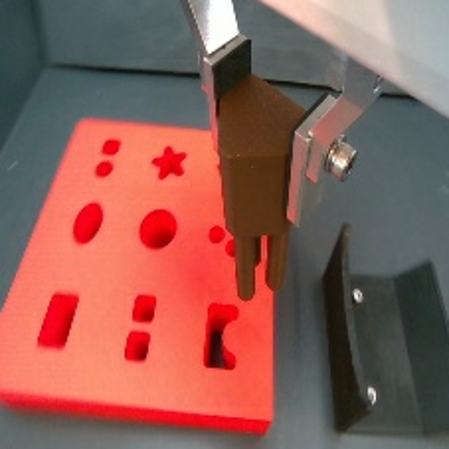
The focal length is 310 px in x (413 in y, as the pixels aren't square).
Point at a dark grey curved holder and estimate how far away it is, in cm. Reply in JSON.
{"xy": [394, 351], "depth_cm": 30.1}
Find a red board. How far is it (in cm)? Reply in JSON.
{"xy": [121, 303], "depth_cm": 26.3}
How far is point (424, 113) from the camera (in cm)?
46.7
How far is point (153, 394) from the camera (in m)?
0.233
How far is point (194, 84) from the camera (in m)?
0.471
